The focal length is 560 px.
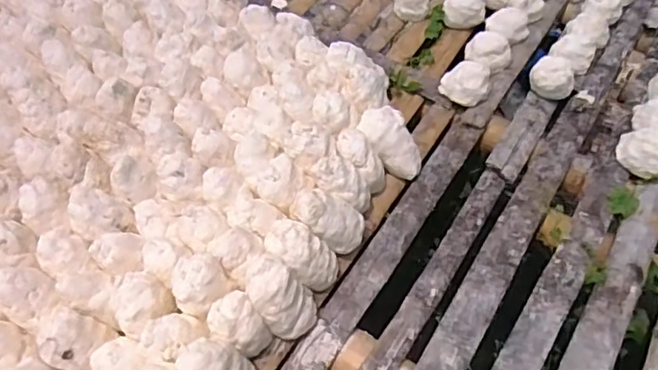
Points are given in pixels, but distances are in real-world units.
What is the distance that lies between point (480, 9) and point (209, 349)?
2.469 ft

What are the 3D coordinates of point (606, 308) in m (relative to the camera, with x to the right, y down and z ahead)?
(0.352, 0.157, 0.714)

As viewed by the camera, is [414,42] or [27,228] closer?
[27,228]

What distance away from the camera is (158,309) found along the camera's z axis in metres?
0.659

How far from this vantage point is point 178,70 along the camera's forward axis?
84.3cm

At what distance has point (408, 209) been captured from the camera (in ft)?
2.667

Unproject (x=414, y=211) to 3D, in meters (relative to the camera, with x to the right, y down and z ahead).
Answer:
(0.124, 0.038, 0.810)

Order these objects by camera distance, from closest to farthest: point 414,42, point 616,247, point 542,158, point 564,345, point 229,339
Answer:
point 229,339
point 564,345
point 616,247
point 542,158
point 414,42

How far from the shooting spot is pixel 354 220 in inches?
29.22

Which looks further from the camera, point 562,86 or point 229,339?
point 562,86

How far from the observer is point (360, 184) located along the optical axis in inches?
30.00

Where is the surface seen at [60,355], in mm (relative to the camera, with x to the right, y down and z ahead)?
(-299, 190, 623)

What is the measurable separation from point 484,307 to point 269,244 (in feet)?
0.940

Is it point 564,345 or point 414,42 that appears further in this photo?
point 414,42

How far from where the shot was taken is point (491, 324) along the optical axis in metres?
0.715

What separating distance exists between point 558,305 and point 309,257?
325 mm

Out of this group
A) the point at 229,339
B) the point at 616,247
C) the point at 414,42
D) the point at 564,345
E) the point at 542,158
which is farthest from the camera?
the point at 414,42

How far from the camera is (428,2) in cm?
102.8

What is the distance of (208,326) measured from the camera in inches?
25.96

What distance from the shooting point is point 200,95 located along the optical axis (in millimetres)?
854

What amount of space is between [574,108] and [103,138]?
2.384 ft

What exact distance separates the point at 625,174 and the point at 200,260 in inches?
24.33

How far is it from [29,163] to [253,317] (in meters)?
0.393
